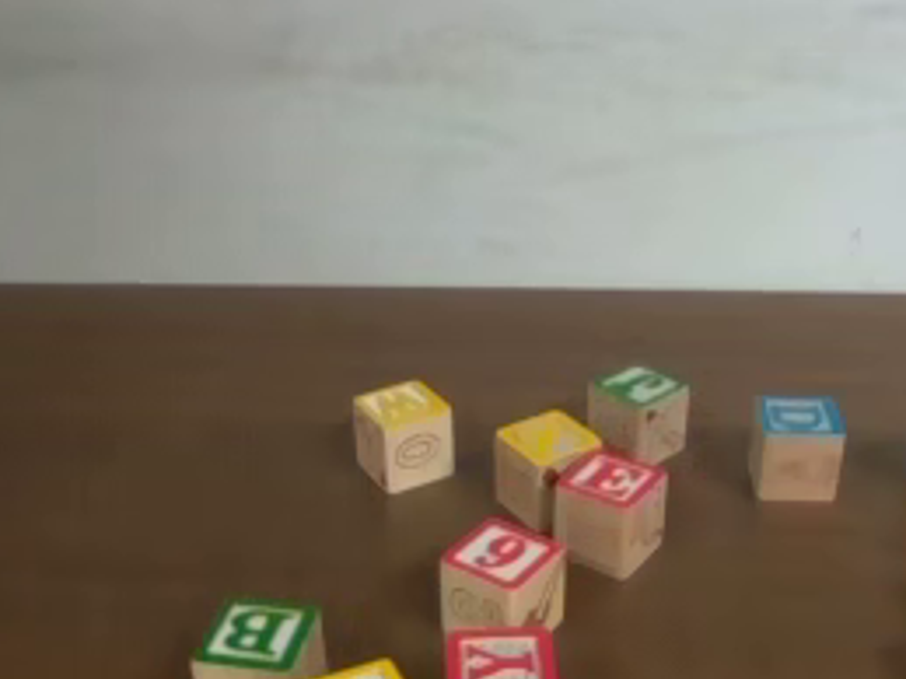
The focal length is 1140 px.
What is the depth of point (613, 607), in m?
0.389
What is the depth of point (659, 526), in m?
0.411
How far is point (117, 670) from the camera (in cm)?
36.5
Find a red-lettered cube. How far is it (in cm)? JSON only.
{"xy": [501, 572], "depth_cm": 35.5}
